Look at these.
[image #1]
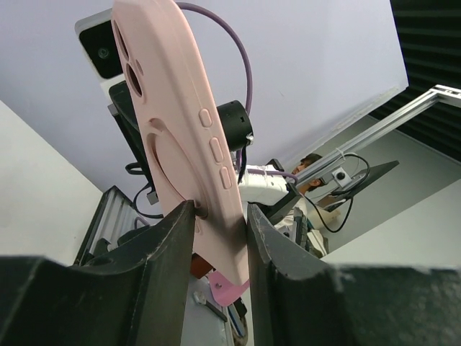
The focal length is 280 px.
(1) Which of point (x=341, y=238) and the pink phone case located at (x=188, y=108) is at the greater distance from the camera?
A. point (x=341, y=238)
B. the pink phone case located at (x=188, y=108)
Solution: A
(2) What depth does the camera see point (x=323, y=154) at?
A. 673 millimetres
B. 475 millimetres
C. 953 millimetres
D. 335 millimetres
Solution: C
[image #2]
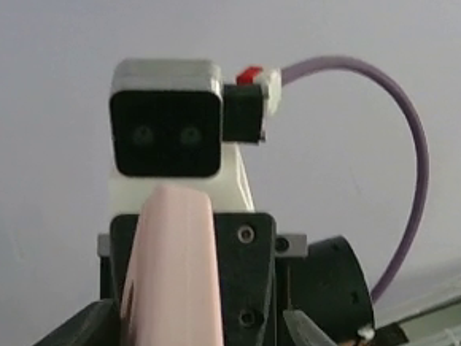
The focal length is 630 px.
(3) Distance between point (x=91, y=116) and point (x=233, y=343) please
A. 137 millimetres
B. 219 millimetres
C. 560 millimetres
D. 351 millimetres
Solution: C
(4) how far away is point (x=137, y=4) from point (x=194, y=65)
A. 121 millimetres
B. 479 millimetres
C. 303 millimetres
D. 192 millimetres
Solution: B
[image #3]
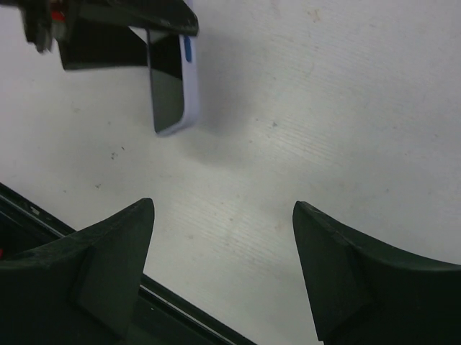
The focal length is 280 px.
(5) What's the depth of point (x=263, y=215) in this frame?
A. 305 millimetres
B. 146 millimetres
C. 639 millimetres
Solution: A
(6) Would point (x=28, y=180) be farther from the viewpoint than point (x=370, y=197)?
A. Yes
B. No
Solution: A
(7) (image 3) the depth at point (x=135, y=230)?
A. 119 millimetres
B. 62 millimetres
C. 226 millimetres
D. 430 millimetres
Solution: A
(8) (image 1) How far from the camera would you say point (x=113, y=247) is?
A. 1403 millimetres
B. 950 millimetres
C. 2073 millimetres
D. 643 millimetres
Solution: D
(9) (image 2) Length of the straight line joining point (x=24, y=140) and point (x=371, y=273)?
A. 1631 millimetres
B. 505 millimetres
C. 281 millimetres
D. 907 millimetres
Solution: B
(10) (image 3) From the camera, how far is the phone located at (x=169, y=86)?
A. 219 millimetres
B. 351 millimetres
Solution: A
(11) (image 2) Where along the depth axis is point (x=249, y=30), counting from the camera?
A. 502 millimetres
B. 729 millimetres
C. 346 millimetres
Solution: B
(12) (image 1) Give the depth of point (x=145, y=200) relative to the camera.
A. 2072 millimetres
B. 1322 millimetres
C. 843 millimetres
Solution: C
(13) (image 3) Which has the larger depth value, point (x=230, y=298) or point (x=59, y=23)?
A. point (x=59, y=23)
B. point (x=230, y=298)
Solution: B
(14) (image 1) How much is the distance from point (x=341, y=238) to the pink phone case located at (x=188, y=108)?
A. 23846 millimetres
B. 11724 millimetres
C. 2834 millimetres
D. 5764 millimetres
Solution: C
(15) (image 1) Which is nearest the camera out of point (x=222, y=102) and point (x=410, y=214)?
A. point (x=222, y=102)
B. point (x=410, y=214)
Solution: A
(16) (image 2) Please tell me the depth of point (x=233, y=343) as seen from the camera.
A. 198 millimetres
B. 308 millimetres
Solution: A
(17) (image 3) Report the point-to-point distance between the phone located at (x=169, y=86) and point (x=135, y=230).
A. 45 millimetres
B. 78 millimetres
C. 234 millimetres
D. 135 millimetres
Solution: D
